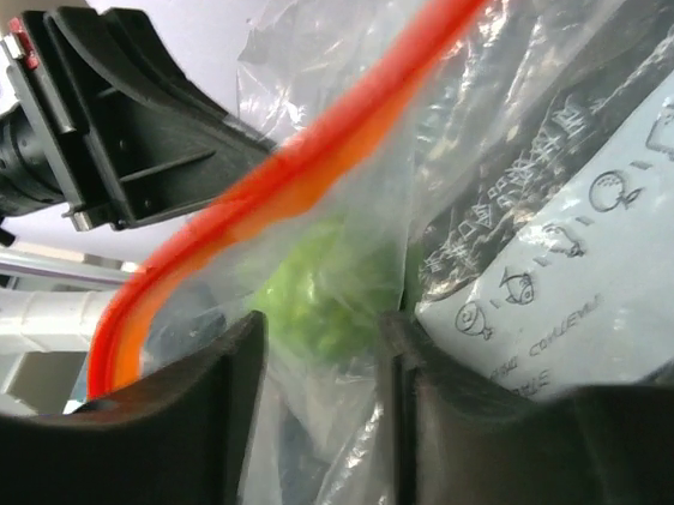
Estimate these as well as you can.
[INFO] 3D dist the spot at pixel (x=145, y=58) to the spot at pixel (x=82, y=143): 5.1 centimetres
[INFO] depth of the spot at pixel (x=139, y=400): 7.4 centimetres
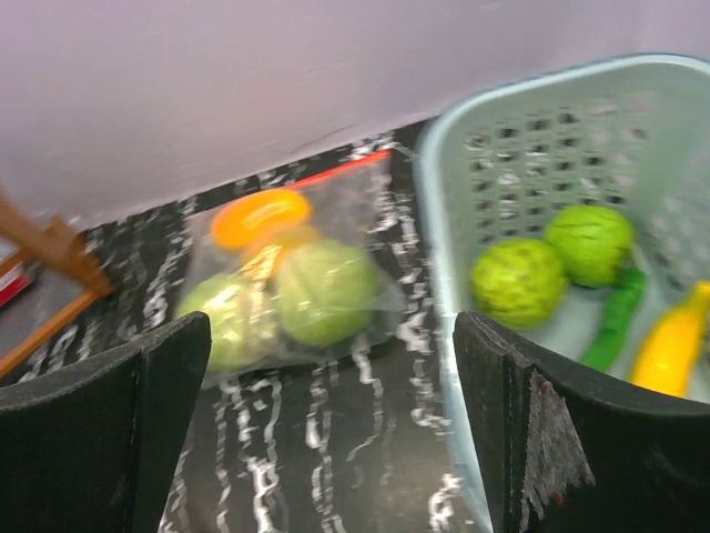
[INFO] 3D dist the spot at pixel (x=267, y=328) to the spot at pixel (x=440, y=44): 37.3 centimetres
[INFO] depth of the spot at pixel (x=43, y=253): 47.3 centimetres
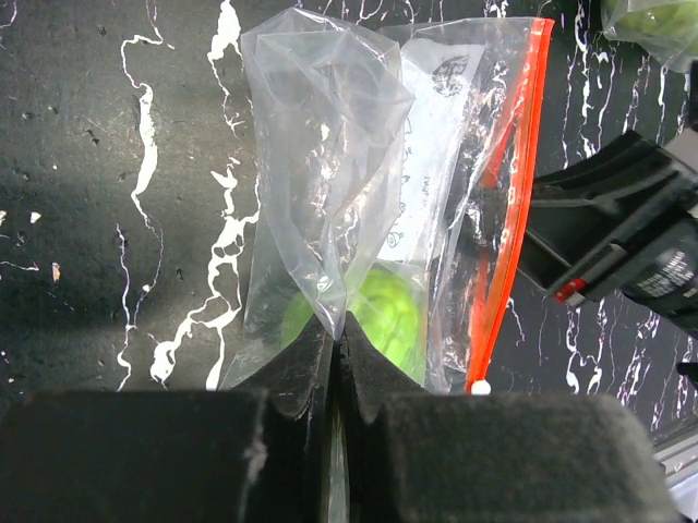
[INFO] 3D dist the spot at pixel (x=575, y=329) to the spot at pixel (x=142, y=316): 37.3 centimetres
[INFO] depth of the spot at pixel (x=575, y=329): 39.8 centimetres
